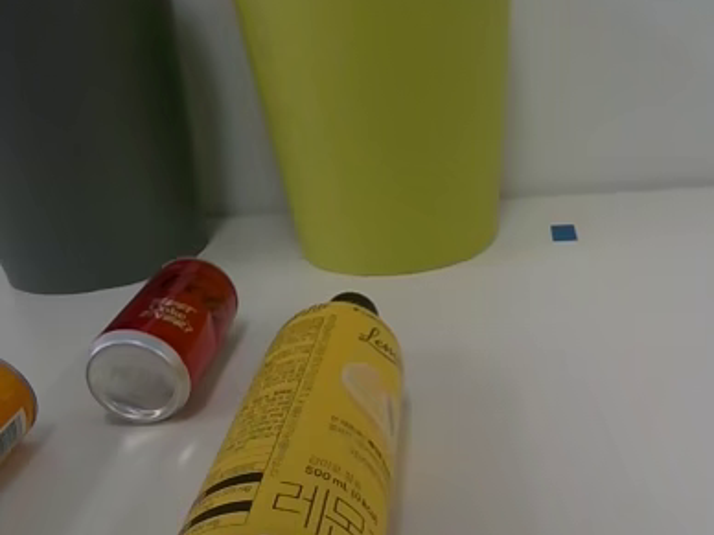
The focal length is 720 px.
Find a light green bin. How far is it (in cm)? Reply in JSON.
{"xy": [378, 83], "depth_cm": 45.2}
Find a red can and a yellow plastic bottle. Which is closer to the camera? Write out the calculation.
Red can: pixel (164, 341), depth ≈ 35.5 cm
Yellow plastic bottle: pixel (304, 486), depth ≈ 21.5 cm
Comparison: 21.5 < 35.5
Closer: yellow plastic bottle
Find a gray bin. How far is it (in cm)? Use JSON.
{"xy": [83, 109], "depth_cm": 47.6}
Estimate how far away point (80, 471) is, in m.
0.339
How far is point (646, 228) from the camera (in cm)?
56.9
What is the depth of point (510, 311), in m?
0.455
